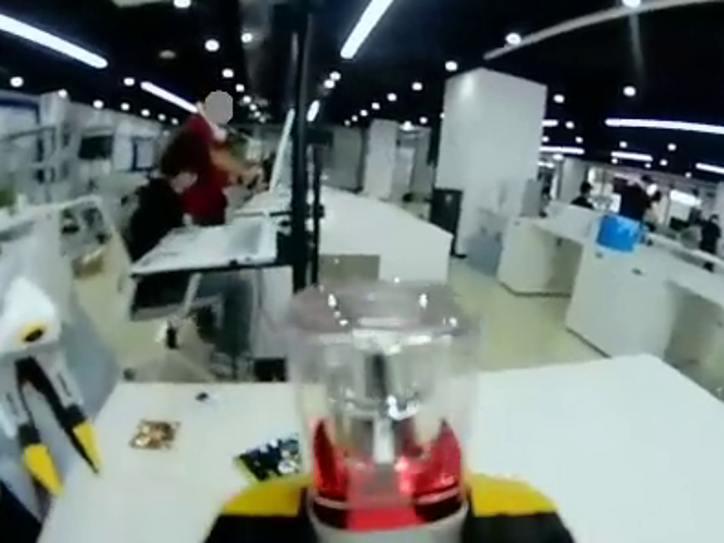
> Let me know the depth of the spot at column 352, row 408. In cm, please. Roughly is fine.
around 7 cm
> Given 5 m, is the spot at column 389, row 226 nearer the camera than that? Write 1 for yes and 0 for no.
1
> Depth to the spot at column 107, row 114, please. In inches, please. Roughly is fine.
around 179 in
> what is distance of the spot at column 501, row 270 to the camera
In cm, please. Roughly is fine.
around 376 cm
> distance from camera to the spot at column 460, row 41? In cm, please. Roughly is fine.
around 372 cm
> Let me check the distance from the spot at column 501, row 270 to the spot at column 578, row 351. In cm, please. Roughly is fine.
around 150 cm
